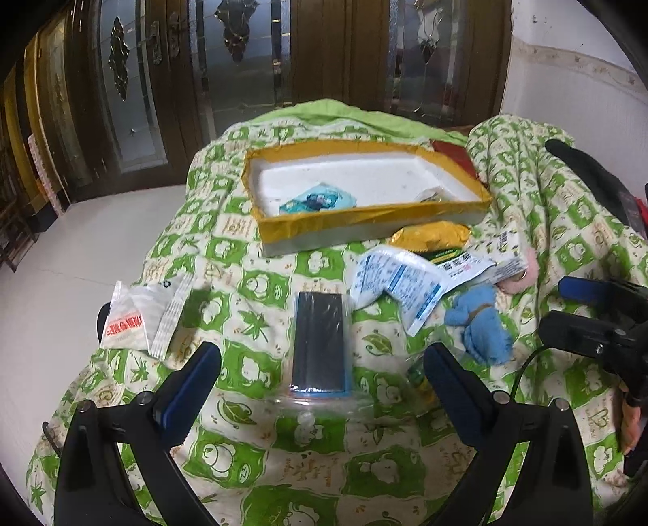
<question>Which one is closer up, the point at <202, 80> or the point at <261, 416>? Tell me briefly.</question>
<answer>The closer one is the point at <261, 416>.</answer>
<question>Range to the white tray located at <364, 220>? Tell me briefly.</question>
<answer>Depth: 8.7 inches.</answer>
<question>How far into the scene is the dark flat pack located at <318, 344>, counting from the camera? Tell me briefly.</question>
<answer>It's roughly 6.1 inches from the lens.</answer>
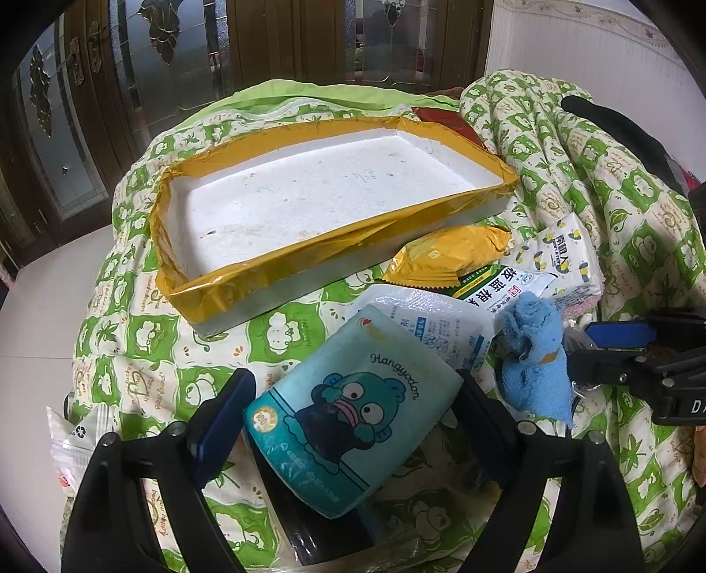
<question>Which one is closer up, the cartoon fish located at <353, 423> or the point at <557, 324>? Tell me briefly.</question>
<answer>The closer one is the cartoon fish located at <353, 423>.</answer>
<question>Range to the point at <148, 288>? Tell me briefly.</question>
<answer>Depth: 6.4 inches.</answer>
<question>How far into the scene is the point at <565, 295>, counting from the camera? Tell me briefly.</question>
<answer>It's roughly 4.8 inches from the lens.</answer>
